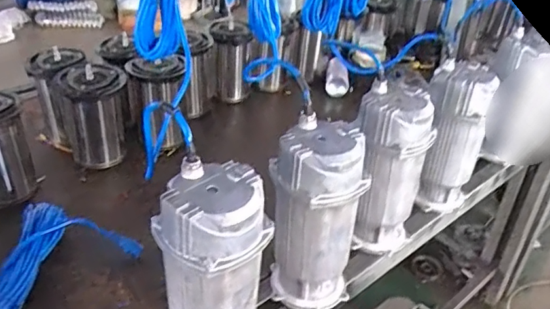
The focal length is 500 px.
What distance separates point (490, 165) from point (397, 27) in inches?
29.53

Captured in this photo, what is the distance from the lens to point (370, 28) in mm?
1744

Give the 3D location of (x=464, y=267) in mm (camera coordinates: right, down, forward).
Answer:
(797, 477, 2129)

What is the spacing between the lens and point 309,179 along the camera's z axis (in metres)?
0.701

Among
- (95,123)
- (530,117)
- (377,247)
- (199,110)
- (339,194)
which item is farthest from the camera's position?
(199,110)

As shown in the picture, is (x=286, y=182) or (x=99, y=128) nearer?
(x=286, y=182)

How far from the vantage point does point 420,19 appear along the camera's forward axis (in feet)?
6.249

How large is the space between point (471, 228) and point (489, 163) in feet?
2.708

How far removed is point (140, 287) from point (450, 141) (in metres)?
0.637

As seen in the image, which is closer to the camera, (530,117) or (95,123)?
(95,123)

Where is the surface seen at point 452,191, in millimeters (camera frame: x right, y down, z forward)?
(376, 79, 1070)

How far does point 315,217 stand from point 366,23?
3.836ft

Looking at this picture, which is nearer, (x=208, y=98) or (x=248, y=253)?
(x=248, y=253)

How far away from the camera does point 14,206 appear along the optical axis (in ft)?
3.347

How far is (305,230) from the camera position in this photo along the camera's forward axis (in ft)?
2.439

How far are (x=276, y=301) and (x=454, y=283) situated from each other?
4.765 feet

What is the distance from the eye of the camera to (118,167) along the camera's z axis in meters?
1.162

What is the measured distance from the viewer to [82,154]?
1.157m

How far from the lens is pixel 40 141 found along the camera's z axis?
4.059ft

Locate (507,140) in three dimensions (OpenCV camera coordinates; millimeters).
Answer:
(579, -36, 1254)

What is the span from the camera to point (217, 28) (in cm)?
135.2

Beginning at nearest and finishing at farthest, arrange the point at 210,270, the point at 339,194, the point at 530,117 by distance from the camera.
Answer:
the point at 210,270 < the point at 339,194 < the point at 530,117

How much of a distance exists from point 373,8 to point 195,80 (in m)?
0.752
